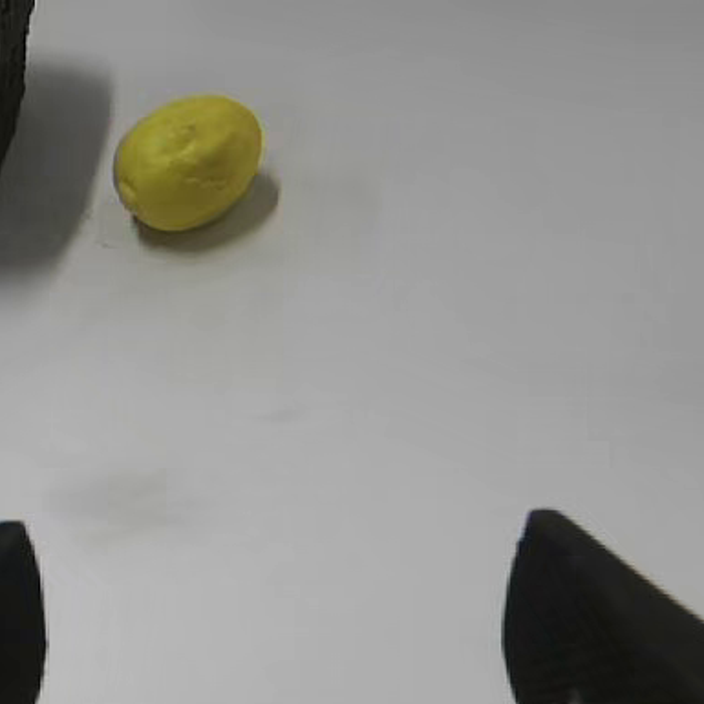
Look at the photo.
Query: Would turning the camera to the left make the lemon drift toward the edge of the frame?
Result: No.
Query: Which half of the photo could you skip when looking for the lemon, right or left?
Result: Right.
